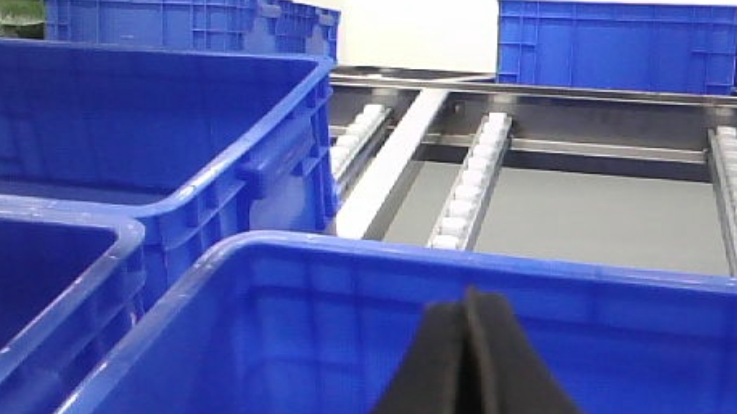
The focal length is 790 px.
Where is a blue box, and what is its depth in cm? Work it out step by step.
Pixel: (665, 47)
Endpoints: (500, 43), (736, 50)
Size in the image = √((736 − 500)² + (50 − 43)²) = 236 px
True size ≈ 41.8 cm
Distance from the camera = focal length × true size / size in the image = 790 × 41.8 / 236 = 139.9 cm
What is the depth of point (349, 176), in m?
0.95
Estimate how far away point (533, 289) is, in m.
0.43
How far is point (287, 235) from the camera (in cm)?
46.2
